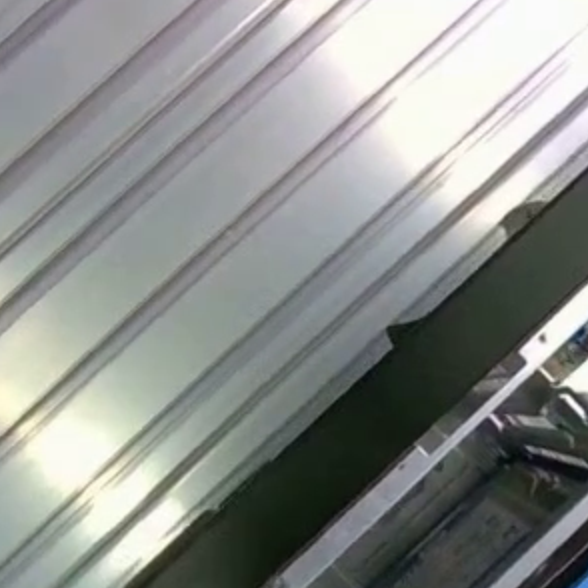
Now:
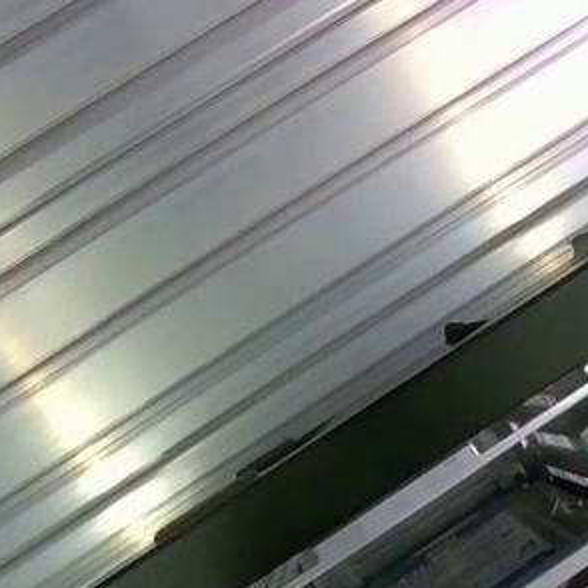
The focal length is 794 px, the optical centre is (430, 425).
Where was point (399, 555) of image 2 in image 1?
[394, 557]
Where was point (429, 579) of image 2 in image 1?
[422, 578]
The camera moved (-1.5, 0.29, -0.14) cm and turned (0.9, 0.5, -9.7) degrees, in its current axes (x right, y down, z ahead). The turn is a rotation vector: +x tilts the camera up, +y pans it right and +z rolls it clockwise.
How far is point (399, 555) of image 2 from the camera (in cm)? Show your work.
In image 1: (394, 557)
Lens distortion: small
Corrected for the turn = (394, 557) rotated by (-0.9, -0.5, 9.7) degrees = (364, 561)
Parallax in x = 364 - 399 = -35 px
Pixels from centre = 364 - 430 = -66 px
Depth = (focal length * move right - pixels from centre * move ahead) / parallax = (794 * (-1.5) - (-66) * (-0.14)) / (-35) = (-1191 - 9.24) / (-35) = -1200.24 / (-35) = 34.3 cm
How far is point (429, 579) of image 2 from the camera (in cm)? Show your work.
In image 1: (422, 578)
Lens distortion: small
Corrected for the turn = (422, 578) rotated by (-0.9, -0.5, 9.7) degrees = (388, 587)
Parallax in x = 388 - 429 = -41 px
Pixels from centre = 388 - 430 = -42 px
Depth = (focal length * move right - pixels from centre * move ahead) / parallax = (794 * (-1.5) - (-42) * (-0.14)) / (-41) = (-1191 - 5.88) / (-41) = -1196.88 / (-41) = 29.2 cm
